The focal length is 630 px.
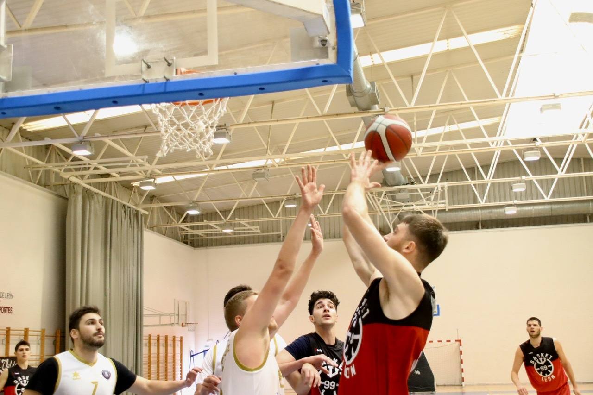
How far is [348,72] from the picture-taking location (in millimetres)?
3482

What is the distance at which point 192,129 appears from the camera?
11625 millimetres

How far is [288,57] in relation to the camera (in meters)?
3.65

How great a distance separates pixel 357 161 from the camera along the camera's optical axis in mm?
3096

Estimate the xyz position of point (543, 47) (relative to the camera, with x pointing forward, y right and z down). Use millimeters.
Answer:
(13695, 5378, -3256)

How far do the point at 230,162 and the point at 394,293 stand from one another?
1135 centimetres

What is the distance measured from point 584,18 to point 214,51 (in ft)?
32.2

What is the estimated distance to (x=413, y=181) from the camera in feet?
64.1

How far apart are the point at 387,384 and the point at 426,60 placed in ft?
36.6

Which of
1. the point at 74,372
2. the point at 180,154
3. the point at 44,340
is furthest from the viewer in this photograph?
the point at 180,154

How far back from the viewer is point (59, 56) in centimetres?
433

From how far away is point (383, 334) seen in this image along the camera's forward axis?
9.07 feet

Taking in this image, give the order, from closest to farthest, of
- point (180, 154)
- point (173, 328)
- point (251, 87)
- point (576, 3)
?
point (251, 87)
point (576, 3)
point (180, 154)
point (173, 328)

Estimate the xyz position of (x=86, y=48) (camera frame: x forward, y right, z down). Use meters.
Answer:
(4.26, -1.42, -1.01)

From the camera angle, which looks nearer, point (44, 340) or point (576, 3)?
point (576, 3)

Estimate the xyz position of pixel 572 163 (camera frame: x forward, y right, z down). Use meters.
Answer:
(22.84, 10.03, -1.24)

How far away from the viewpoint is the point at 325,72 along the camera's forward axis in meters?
3.49

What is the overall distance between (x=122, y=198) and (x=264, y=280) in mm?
6805

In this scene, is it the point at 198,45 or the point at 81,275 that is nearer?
the point at 198,45

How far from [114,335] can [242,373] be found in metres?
14.1

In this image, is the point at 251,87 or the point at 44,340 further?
the point at 44,340

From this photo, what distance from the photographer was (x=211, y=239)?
25.3 meters

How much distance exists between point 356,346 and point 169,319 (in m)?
19.3
